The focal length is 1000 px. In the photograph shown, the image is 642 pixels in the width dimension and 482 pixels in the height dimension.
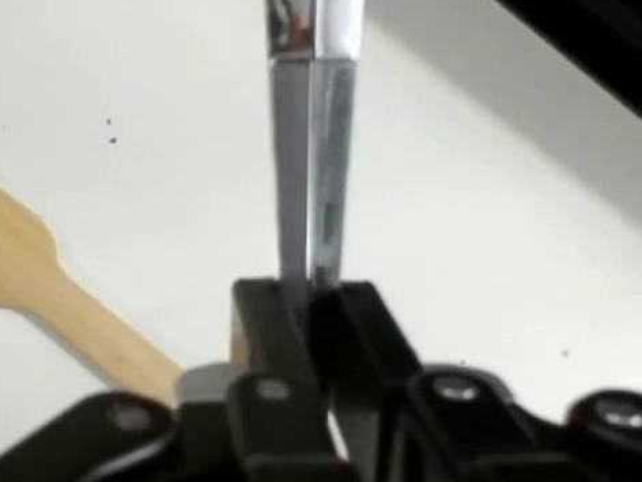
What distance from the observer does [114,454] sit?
0.110 metres

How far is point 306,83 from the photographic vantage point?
150 millimetres

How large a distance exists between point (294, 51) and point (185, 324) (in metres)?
0.136

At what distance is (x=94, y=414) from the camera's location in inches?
4.62

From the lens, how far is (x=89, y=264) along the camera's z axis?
0.863ft

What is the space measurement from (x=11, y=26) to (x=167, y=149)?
2.07 inches

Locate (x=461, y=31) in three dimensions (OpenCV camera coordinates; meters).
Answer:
(0.036, -0.055, 0.274)

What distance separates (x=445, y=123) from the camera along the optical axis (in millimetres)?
277

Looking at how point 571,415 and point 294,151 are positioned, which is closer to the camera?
point 571,415

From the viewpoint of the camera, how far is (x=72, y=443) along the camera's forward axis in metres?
0.111

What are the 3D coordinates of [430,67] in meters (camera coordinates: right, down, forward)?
(0.028, -0.046, 0.274)

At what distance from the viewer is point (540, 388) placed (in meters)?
0.291

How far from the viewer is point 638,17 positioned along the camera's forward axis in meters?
0.277

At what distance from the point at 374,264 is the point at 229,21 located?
7.6 cm

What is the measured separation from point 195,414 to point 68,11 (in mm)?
157

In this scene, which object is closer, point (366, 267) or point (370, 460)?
point (370, 460)

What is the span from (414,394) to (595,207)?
169mm

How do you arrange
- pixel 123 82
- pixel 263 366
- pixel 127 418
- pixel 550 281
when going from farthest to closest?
pixel 550 281, pixel 123 82, pixel 263 366, pixel 127 418

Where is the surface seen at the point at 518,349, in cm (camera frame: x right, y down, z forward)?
(5.2, 2.9, 28.8)

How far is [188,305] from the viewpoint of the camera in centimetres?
26.9

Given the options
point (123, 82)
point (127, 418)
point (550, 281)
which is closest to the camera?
point (127, 418)

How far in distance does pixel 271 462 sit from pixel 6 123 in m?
0.176
